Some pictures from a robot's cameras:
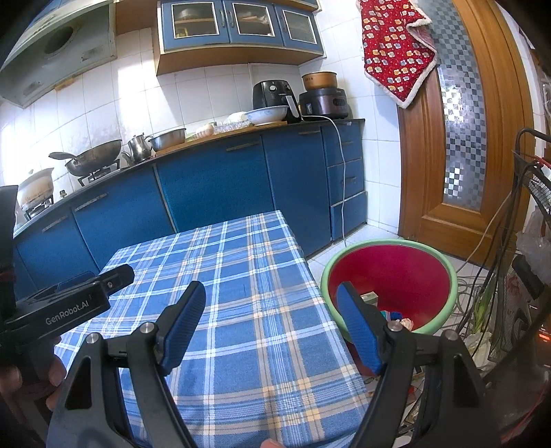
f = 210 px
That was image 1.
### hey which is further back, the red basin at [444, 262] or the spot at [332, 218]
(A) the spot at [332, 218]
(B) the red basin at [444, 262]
A

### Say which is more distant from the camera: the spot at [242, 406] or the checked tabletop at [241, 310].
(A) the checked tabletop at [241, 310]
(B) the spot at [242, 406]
A

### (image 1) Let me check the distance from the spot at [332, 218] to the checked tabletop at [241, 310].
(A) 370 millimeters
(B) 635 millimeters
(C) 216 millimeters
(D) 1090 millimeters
D

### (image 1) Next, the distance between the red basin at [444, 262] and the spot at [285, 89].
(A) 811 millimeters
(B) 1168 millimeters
B

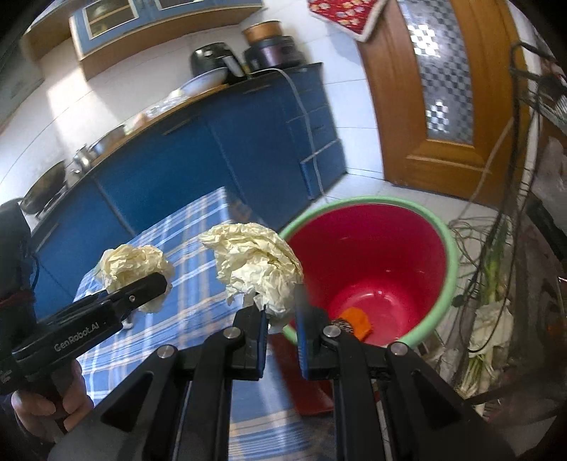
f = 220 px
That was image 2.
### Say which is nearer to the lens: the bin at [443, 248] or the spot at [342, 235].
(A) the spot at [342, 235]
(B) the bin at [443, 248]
B

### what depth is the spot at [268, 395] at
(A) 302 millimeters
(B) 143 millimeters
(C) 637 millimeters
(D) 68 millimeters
B

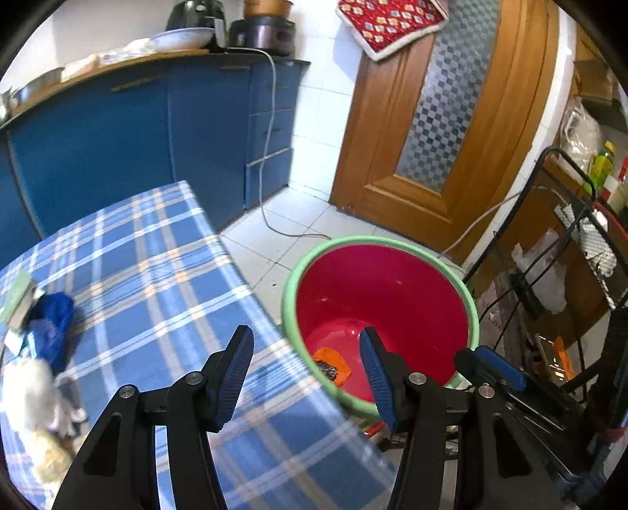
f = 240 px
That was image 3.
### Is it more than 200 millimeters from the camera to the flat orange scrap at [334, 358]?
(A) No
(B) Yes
B

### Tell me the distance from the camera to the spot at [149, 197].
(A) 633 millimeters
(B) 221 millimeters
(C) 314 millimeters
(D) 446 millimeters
C

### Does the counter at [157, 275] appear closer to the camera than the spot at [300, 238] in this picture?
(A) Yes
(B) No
A

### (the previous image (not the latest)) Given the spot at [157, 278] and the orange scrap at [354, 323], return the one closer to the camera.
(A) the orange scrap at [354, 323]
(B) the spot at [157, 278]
B

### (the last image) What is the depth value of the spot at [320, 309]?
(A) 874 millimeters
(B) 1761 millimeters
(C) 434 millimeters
C

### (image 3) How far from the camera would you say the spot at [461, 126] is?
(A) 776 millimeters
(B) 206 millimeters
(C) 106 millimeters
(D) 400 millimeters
A

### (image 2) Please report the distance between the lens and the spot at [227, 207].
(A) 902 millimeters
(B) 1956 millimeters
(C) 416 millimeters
C

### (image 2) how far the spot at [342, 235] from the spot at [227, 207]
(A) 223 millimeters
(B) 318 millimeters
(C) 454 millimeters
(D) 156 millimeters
A

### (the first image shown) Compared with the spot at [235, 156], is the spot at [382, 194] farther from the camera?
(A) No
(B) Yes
B

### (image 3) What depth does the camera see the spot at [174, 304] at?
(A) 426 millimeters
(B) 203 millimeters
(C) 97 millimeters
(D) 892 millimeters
B

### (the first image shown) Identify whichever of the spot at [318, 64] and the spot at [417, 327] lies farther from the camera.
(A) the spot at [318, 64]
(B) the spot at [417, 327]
A

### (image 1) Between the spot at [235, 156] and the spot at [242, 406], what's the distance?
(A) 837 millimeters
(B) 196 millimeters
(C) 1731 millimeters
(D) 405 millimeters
A

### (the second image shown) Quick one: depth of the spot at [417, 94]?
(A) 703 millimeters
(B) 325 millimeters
A

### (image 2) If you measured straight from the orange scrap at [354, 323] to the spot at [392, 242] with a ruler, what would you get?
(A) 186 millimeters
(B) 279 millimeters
A

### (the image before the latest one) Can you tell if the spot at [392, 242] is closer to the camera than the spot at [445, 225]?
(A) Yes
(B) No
B

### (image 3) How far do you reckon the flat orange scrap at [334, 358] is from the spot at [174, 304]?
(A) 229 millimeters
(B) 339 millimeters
B

